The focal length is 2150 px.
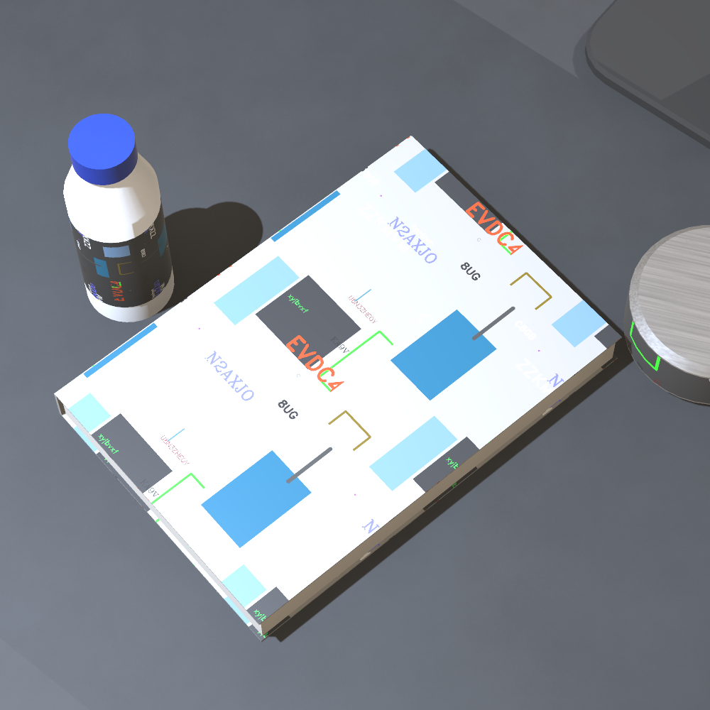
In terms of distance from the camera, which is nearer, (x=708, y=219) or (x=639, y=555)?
(x=639, y=555)

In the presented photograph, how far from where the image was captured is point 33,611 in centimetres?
99.2

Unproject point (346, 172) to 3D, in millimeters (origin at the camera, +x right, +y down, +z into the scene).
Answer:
(-5, -94, 1104)

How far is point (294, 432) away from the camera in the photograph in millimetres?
1010

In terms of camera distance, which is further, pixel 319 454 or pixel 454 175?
pixel 454 175

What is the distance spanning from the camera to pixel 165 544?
100.7cm

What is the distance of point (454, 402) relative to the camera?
1.017 meters

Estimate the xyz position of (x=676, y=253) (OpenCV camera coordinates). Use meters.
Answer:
(0.156, -0.049, 1.039)

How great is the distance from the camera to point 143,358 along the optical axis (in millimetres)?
1029

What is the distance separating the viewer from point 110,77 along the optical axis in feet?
3.720

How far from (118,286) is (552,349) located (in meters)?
0.210

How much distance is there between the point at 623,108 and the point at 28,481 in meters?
0.364

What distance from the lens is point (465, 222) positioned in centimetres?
106.4

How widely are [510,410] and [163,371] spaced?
16.6 centimetres

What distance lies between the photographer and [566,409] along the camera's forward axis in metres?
1.039

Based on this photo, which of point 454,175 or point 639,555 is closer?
point 639,555

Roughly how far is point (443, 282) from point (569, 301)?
0.203ft

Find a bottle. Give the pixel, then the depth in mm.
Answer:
(117, 221), 984 mm
